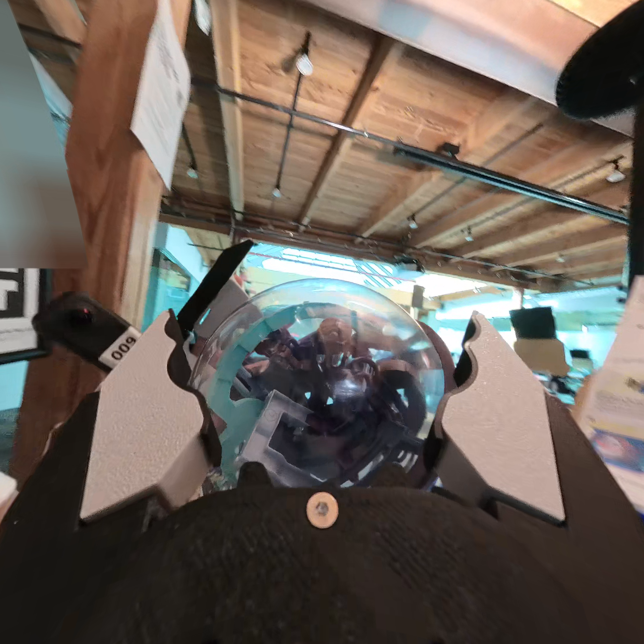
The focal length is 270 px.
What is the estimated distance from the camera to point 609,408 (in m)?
0.458

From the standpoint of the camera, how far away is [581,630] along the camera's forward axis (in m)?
0.039

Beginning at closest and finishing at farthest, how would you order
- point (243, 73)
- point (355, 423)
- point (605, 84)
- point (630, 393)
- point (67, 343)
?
point (355, 423) < point (67, 343) < point (630, 393) < point (605, 84) < point (243, 73)

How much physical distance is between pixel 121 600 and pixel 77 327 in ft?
0.837

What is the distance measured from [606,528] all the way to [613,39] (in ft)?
4.153

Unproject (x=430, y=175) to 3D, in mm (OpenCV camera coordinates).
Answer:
(1391, -1872, 3463)

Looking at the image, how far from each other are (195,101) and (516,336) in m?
3.907

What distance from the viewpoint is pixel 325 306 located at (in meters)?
0.157

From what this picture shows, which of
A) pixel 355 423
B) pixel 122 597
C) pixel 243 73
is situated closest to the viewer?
pixel 122 597

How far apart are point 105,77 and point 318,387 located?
1.051 meters

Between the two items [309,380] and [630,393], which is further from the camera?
[630,393]

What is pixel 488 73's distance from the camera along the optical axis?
1.353m

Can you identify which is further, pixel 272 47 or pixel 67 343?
pixel 272 47

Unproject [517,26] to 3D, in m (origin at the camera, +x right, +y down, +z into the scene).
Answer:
(1.087, -1.646, 1.506)

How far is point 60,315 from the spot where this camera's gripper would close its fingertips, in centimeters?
21.9

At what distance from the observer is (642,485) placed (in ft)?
1.218

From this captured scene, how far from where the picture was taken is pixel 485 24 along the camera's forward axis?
58.82 inches

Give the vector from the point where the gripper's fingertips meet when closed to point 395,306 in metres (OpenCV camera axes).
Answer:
(0.044, 0.005, 0.010)

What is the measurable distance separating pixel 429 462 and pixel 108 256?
871 mm

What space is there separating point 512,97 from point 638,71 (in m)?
2.220

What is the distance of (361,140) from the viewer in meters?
3.268

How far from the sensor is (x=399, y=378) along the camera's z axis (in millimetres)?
142

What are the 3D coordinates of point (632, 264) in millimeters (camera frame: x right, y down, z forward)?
(844, -156, 736)

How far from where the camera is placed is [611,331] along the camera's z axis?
4.703 m

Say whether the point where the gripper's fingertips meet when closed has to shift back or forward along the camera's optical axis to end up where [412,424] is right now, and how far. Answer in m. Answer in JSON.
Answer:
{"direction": "back", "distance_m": 0.018}

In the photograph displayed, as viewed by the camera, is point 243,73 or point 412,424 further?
point 243,73

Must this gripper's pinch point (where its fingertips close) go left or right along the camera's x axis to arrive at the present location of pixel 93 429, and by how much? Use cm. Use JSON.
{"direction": "left", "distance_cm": 5.7}
